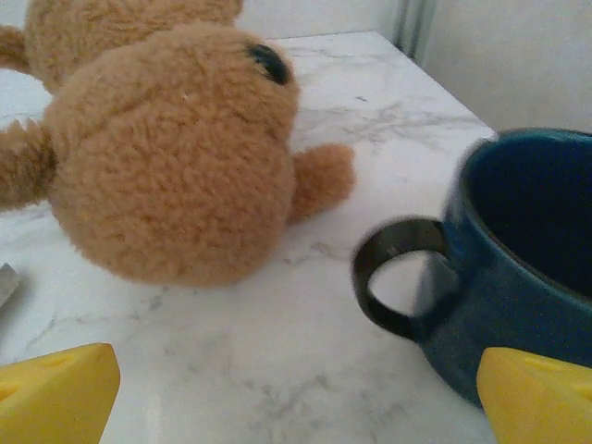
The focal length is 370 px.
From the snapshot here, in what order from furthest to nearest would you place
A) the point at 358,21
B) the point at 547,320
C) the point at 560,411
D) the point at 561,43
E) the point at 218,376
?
the point at 358,21 > the point at 561,43 > the point at 218,376 > the point at 547,320 > the point at 560,411

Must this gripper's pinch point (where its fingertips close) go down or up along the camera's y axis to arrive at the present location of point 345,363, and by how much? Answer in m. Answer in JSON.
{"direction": "down", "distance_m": 0.027}

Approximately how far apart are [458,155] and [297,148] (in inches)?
4.90

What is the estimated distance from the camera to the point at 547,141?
0.14 meters

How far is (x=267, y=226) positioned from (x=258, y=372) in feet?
0.21

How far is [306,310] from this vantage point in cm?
18.4

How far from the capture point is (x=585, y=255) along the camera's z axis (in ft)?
0.49

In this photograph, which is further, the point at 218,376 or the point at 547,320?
the point at 218,376

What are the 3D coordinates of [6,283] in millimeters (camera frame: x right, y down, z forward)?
(-148, 30, 185)

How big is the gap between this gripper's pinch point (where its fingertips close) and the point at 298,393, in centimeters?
7.2

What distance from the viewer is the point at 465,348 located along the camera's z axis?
13.3 centimetres

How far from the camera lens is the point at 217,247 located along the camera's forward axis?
0.491 ft

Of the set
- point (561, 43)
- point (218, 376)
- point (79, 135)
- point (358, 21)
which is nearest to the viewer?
point (79, 135)

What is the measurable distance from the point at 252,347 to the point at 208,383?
0.081 ft

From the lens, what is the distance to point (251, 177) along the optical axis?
0.15 metres

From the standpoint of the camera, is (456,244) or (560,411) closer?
(560,411)

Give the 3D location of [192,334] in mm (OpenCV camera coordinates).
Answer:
(-49, 52, 174)

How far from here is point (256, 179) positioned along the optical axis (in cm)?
14.9

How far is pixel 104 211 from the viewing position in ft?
0.44

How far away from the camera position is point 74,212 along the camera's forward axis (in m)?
0.14

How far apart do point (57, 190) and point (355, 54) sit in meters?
0.38

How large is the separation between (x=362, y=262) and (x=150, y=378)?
109mm

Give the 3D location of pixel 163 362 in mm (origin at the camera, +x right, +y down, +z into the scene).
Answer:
(-60, 62, 164)

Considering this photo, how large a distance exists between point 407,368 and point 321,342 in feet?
0.13

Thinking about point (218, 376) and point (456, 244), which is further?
point (218, 376)

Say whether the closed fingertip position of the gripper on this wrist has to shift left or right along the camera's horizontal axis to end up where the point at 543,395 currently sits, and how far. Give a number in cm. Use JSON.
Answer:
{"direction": "right", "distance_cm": 4.8}

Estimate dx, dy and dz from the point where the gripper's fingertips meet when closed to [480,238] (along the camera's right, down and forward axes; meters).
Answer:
(0.054, -0.032, 0.013)
